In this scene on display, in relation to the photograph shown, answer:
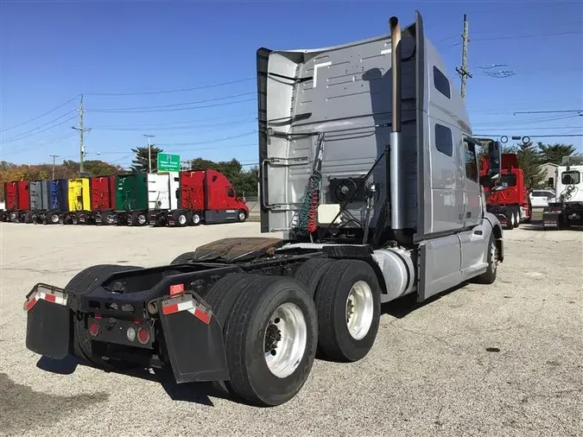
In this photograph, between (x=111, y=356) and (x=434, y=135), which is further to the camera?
(x=434, y=135)

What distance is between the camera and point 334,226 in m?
6.95

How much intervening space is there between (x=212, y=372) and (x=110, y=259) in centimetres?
1180

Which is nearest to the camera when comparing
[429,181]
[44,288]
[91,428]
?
[91,428]

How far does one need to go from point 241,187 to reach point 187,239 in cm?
5247

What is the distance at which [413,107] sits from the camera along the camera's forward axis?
6.47 m

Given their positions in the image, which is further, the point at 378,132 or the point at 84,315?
the point at 378,132

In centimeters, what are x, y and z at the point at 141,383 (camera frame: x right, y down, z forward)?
(-136, 150, 445)

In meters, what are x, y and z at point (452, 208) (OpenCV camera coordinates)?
(2.29, -0.14, 7.01)

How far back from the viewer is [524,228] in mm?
23531

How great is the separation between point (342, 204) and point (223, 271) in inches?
117

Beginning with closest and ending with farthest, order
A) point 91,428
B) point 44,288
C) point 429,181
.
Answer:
point 91,428 < point 44,288 < point 429,181

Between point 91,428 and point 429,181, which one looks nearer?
point 91,428

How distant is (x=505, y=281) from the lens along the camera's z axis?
30.4 ft

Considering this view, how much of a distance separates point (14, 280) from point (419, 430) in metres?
9.84

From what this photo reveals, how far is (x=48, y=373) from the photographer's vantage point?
15.7ft

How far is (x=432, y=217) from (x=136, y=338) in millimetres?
4016

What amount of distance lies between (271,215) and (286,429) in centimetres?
430

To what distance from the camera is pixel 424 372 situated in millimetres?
4566

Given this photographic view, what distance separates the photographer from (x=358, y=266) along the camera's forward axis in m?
5.06

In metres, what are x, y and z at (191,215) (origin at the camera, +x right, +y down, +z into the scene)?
(-6.41, -0.19, 31.45)

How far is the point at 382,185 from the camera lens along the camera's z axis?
6.61 metres

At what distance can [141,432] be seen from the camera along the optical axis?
3471 millimetres
